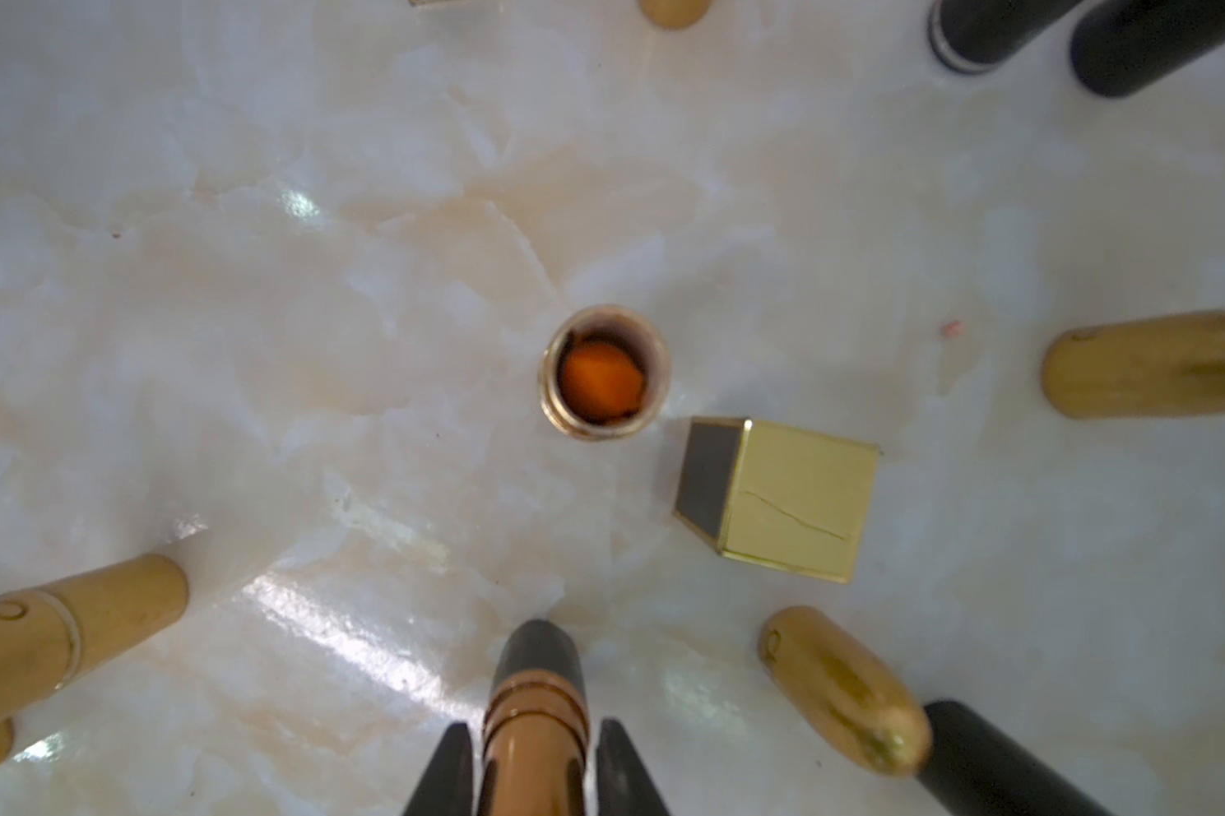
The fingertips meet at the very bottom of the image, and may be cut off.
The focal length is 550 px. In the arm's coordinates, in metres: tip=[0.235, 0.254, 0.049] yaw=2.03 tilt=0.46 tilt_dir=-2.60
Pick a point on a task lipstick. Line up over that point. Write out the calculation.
Task lipstick: at (531, 809)
Spot straight below the gripper: (536, 761)
Gap right in the image ~ 0.000 m
Gap up in the image ~ 0.007 m (measured in the arm's xy plane; from this camera angle, the point appears below the landing spot)
Image right, in the arm's axes = (cos(yaw), sin(yaw)) = (cos(2.03), sin(2.03)) = (-0.443, 0.896)
Image up, in the arm's axes = (-sin(yaw), cos(yaw)) = (-0.896, -0.443)
Move = gap right * image right + gap up * image up = 0.000 * (-0.443, 0.896) + 0.007 * (-0.896, -0.443) = (-0.006, -0.003) m
New position = tip + move = (0.235, 0.254) + (-0.006, -0.003) = (0.229, 0.251) m
Distance to move = sqrt((-0.006)**2 + (-0.003)**2) = 0.007 m
Lined up before moving (within 0.02 m)? 0.007 < 0.02, so yes
